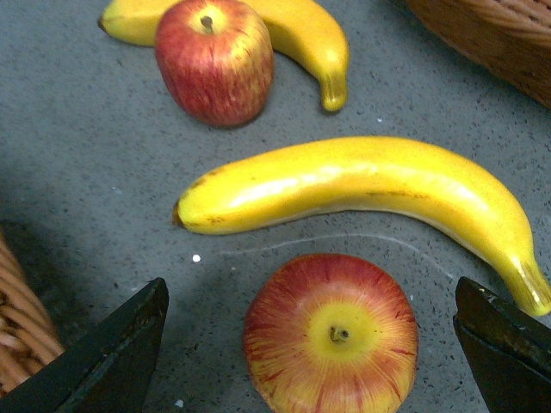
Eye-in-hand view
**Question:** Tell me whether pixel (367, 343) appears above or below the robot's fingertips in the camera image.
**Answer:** Below

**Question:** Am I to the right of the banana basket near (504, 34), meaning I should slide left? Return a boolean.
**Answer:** False

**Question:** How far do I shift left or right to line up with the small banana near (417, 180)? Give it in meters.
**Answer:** Right: 0.065 meters

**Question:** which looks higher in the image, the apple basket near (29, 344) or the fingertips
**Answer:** The fingertips

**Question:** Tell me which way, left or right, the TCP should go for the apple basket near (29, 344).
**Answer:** Left

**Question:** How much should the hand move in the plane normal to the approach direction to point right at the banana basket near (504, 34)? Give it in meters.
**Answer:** Right: 0.122 meters, up: 0.060 meters

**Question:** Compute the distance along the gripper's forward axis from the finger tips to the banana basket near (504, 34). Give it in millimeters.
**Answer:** 141 millimeters

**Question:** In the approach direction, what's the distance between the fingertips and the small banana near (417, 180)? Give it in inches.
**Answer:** 3.3 inches

